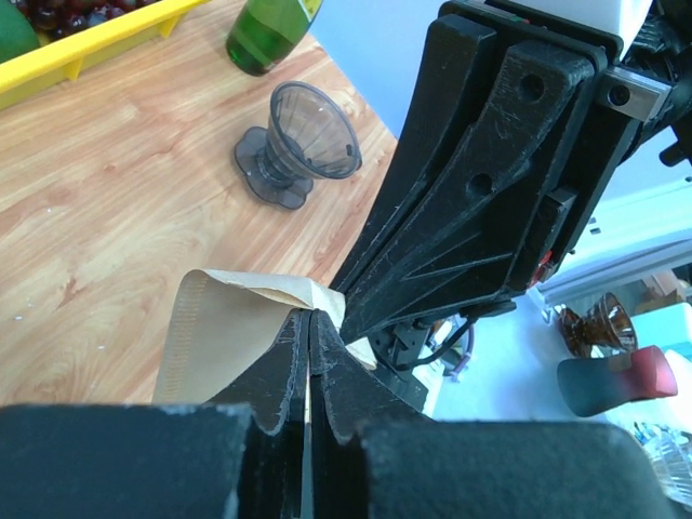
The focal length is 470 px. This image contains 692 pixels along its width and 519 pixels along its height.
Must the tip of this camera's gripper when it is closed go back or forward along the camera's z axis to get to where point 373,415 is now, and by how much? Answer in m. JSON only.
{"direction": "back", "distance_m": 0.076}

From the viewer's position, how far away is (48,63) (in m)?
0.296

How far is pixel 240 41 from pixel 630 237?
17.21 inches

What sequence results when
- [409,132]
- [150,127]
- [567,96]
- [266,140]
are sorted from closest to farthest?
[567,96] < [409,132] < [150,127] < [266,140]

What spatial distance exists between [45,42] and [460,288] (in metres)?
0.381

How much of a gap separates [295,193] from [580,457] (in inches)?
18.53

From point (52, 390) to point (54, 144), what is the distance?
186 mm

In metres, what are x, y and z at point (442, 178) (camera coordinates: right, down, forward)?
(0.033, -0.028, 0.163)

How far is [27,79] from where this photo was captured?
0.949 ft

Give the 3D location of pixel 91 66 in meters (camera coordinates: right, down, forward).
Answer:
(-0.220, -0.167, 0.388)

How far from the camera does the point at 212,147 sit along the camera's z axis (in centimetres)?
45.1

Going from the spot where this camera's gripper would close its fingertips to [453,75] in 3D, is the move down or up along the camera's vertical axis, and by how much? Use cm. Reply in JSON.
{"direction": "up", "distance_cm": 7.9}

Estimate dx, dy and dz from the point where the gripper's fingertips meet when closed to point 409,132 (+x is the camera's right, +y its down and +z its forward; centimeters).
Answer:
(3.5, -6.4, 2.2)

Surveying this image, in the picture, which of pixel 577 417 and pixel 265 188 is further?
pixel 577 417

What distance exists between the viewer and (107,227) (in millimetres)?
346

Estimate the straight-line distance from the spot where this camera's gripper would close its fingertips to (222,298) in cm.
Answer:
3.2

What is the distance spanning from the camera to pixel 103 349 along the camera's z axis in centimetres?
31.0

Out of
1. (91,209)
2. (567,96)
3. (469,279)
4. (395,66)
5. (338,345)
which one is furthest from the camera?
(395,66)

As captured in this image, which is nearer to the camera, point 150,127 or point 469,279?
point 469,279

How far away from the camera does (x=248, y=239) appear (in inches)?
17.21

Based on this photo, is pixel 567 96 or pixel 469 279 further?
pixel 469 279

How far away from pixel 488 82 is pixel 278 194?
337 mm

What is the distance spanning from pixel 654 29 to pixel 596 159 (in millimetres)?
62

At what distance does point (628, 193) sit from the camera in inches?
17.70

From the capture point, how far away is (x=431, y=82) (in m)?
0.161

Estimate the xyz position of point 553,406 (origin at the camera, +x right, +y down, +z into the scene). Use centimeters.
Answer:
(30.2, 21.5, 70.3)

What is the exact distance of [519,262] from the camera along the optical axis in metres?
0.190
